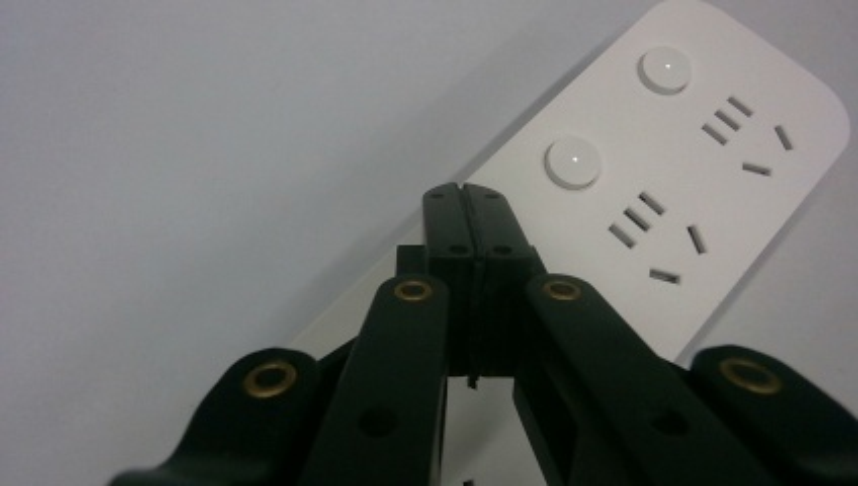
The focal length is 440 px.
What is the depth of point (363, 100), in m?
0.158
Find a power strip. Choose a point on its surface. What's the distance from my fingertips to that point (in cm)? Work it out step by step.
Where the fingertips would meet: pixel (468, 251), depth ≈ 11.2 cm
Power strip: pixel (660, 171), depth ≈ 11.8 cm
Ahead = object depth - fingertip depth = 11.8 - 11.2 = 0.6 cm
Right of the fingertips ≈ 5.3 cm
Down from the fingertips ≈ -2.2 cm
Distance = √(ahead² + right² + down²) = √(0.6² + 5.3² + (-2.2)²) = 5.8 cm
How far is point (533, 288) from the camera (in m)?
0.076
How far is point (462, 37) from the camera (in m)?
0.167
